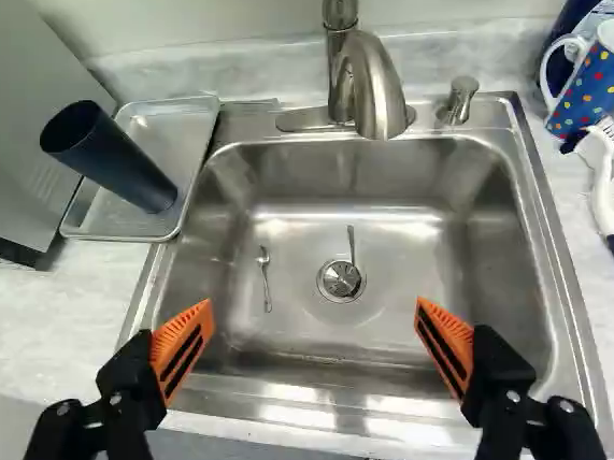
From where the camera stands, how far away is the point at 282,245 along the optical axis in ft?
2.070

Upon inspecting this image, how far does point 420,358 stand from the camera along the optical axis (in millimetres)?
459

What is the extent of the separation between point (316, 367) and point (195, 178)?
0.396 m

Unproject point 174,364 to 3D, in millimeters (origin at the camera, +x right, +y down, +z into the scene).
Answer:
(-69, 71, 131)

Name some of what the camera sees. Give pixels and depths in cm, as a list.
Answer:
- dotted mug (599, 80): 32.4 cm
- dark blue cup (119, 160): 36.1 cm
- metal tray (162, 137): 55.4 cm
- sink basin (410, 236): 58.5 cm
- faucet (371, 80): 24.8 cm
- small spoon (265, 279): 59.9 cm

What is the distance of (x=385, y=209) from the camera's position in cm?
60.7

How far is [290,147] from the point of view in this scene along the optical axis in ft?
1.687

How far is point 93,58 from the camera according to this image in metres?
0.545

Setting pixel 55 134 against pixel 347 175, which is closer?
pixel 55 134

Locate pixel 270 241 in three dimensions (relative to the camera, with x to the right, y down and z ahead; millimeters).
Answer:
(-91, 29, 637)

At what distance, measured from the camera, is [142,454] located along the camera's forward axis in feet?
0.268

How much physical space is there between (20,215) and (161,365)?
1.542ft

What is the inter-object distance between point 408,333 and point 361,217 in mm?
276

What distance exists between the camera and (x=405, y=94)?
0.508 meters

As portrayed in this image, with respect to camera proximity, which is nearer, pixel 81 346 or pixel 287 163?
pixel 81 346

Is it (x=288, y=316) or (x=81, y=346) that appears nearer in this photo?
(x=81, y=346)

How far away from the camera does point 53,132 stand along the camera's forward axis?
343 millimetres

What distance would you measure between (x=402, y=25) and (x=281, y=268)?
51.7 cm
